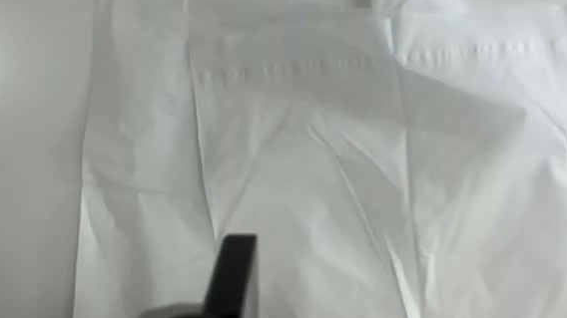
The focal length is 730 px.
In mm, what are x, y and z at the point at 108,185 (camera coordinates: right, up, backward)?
(-87, -14, -371)

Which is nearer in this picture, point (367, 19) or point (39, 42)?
point (367, 19)

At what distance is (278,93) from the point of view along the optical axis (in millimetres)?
347

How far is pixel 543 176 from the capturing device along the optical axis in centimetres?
33.1

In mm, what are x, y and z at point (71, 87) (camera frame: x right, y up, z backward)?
(-105, 35, -370)

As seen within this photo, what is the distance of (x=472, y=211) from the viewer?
13.29 inches

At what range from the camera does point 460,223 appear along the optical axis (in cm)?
34.0

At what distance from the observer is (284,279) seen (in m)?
0.354

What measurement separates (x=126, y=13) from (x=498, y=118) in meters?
0.184

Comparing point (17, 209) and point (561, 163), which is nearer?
point (561, 163)

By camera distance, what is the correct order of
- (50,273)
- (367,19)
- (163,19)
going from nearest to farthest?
1. (367,19)
2. (163,19)
3. (50,273)

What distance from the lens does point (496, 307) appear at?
35.1 cm

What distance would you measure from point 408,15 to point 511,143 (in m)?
0.075

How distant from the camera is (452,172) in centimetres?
33.3

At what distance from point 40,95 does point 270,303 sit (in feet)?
0.506

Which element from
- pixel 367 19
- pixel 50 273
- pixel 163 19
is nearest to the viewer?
pixel 367 19

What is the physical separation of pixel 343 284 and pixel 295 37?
11.9cm

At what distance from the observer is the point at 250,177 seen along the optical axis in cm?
35.6

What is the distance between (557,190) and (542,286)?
48mm

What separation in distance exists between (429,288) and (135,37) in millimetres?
188

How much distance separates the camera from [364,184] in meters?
0.339

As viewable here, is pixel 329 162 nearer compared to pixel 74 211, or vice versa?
pixel 329 162

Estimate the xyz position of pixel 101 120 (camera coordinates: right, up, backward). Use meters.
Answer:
(-0.090, 0.019, -0.368)
